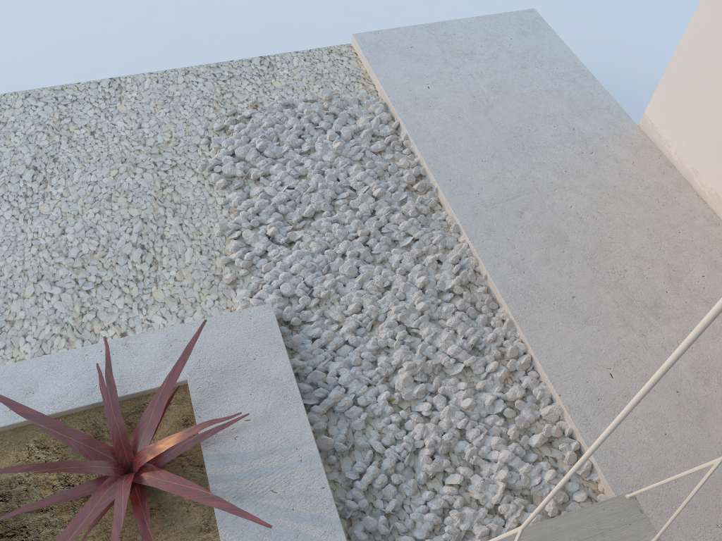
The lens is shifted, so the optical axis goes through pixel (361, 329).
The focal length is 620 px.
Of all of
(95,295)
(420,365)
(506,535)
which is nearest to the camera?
(506,535)

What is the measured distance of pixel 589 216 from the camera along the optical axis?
2583 mm

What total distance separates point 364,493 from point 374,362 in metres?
0.48

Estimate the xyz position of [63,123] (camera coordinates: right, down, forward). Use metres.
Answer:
(-1.35, -0.93, 2.82)

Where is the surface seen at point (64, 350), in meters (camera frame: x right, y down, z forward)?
(-1.03, 0.07, 2.16)

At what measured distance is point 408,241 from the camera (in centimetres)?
249

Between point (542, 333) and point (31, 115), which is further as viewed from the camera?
point (31, 115)

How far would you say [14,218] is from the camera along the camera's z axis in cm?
249

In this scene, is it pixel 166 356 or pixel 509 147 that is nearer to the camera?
pixel 166 356

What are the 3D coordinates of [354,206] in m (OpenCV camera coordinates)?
(-0.03, -0.51, 2.59)

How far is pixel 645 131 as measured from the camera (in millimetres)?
2906

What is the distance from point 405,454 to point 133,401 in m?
0.88

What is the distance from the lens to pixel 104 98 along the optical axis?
9.63ft

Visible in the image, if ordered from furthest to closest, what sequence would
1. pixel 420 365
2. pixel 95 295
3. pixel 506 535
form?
pixel 95 295
pixel 420 365
pixel 506 535

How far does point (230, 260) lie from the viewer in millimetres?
2410

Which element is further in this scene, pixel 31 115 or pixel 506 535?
pixel 31 115

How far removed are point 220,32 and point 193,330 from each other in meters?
3.16

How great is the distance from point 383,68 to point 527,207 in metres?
1.10

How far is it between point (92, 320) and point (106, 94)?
4.33 feet

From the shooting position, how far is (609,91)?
4.26m

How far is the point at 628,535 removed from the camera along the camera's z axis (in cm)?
145

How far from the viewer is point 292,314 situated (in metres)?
2.26

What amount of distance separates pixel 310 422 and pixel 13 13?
13.7 ft
